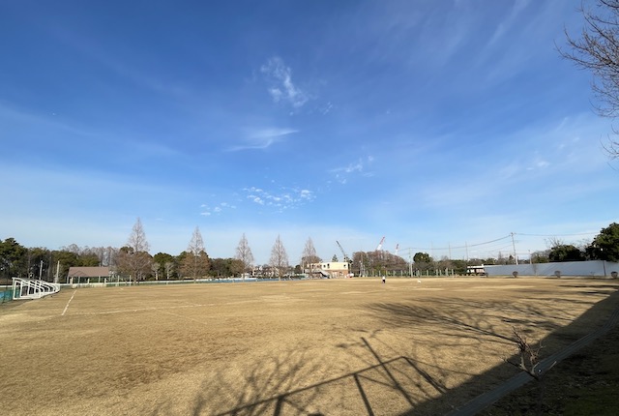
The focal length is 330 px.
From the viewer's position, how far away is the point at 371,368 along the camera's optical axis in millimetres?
7254

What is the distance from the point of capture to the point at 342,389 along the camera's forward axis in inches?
237

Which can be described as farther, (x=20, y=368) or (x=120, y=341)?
(x=120, y=341)

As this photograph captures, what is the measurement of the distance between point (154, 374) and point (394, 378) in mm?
5012

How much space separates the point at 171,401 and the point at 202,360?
2563 millimetres

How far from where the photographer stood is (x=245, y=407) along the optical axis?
5.24 m

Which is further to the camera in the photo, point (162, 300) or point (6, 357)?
point (162, 300)

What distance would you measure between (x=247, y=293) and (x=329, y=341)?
25994 mm

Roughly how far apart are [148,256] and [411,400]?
271 ft

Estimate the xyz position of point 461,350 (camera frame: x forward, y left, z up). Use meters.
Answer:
(8.52, -3.91, -3.67)

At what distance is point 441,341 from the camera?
31.0 ft

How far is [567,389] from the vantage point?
18.5 ft

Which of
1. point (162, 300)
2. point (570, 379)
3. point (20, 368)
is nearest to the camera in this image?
point (570, 379)

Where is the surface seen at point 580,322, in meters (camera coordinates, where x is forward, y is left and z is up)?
(11.88, -9.71, -4.10)

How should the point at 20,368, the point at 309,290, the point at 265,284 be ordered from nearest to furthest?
the point at 20,368 < the point at 309,290 < the point at 265,284

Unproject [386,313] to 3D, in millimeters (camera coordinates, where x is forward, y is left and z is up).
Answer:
(15758, -3652, -5031)

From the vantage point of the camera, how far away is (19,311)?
21094 mm

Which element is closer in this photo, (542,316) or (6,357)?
(6,357)

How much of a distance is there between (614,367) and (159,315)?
17527 mm

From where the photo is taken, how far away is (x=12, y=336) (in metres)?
12.1

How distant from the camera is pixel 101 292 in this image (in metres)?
40.7

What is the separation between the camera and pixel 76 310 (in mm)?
20500

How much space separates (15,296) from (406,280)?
60.4 m
